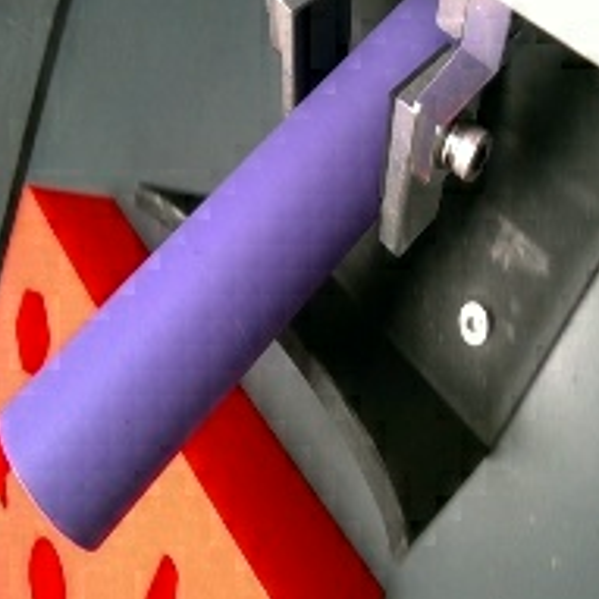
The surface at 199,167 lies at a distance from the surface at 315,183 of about 13.7 centimeters.
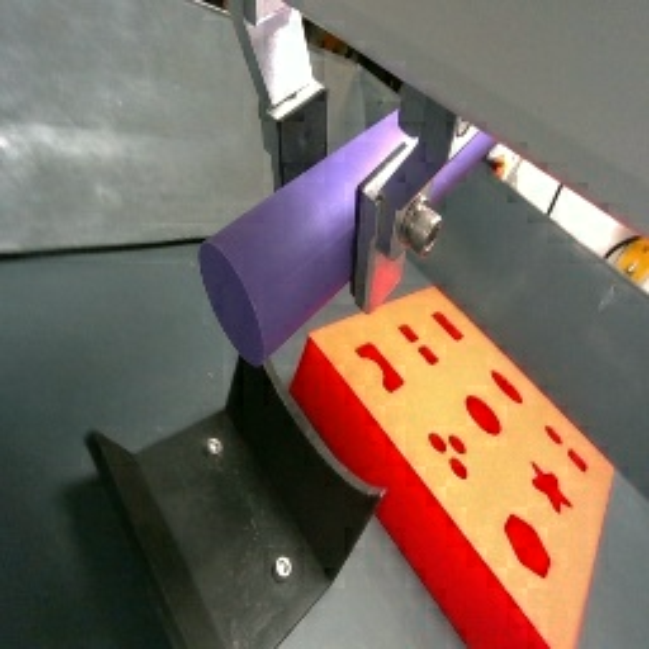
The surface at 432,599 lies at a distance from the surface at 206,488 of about 16.6 centimeters.
